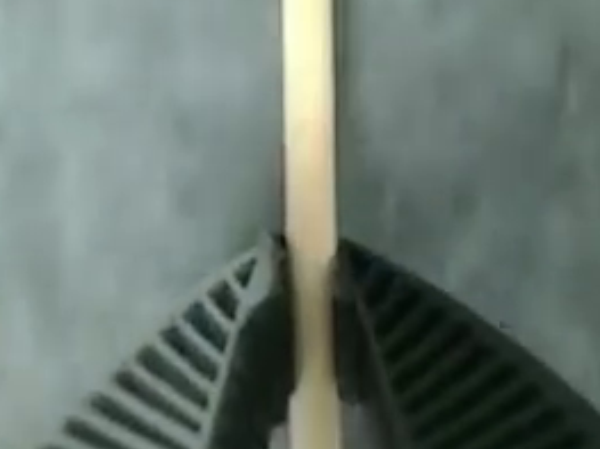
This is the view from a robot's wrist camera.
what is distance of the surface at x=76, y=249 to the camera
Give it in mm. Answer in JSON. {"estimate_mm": 135}
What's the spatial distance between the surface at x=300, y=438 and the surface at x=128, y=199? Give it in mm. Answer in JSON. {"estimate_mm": 37}
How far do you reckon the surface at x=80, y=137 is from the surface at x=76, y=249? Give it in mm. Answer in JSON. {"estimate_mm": 14}
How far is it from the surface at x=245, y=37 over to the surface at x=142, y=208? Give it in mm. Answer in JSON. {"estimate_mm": 25}
